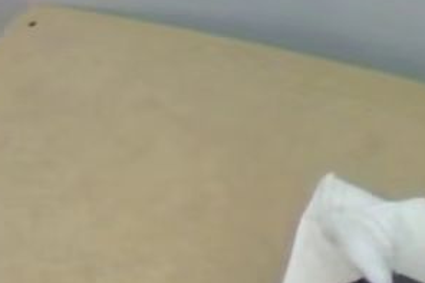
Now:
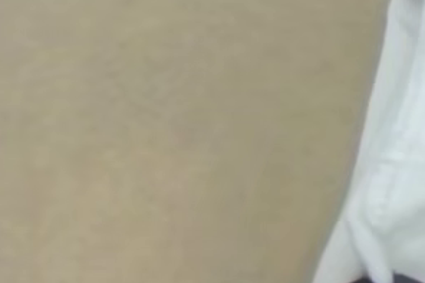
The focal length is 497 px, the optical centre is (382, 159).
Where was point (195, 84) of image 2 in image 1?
out of view
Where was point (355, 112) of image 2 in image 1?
out of view
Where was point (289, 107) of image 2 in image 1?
out of view
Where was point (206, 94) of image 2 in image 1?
out of view
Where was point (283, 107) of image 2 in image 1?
out of view
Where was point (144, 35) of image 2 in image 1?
out of view
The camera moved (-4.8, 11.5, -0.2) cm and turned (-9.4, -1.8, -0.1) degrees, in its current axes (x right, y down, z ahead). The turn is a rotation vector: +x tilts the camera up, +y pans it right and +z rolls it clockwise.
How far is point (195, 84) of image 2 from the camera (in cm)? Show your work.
Same point in image 1: out of view, so can't triangulate
Estimated depth ≈ 18.2 cm
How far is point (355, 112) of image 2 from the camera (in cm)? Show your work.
Same point in image 1: out of view, so can't triangulate
Estimated depth ≈ 18.8 cm
